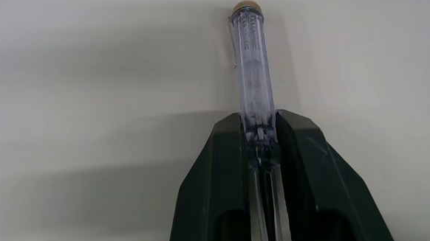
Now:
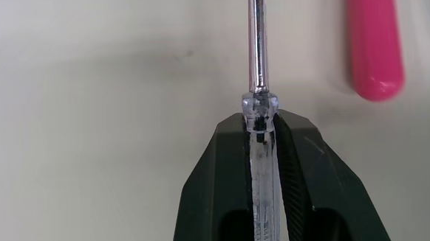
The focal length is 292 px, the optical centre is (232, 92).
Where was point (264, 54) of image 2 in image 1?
moved
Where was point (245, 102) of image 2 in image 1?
moved
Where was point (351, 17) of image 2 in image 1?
out of view
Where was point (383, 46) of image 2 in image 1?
out of view
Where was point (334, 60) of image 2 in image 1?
out of view
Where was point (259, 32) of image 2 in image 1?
moved
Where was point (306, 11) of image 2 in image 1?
out of view
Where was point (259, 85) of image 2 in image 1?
moved
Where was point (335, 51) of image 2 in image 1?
out of view
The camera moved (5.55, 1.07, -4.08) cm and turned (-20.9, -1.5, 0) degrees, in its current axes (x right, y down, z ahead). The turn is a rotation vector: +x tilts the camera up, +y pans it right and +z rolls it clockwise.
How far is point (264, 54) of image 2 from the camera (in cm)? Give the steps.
Match in image 1: it moved, so can't triangulate
Depth ≈ 10.4 cm
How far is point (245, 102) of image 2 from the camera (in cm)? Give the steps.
Match in image 1: it moved, so can't triangulate
Depth ≈ 9.7 cm
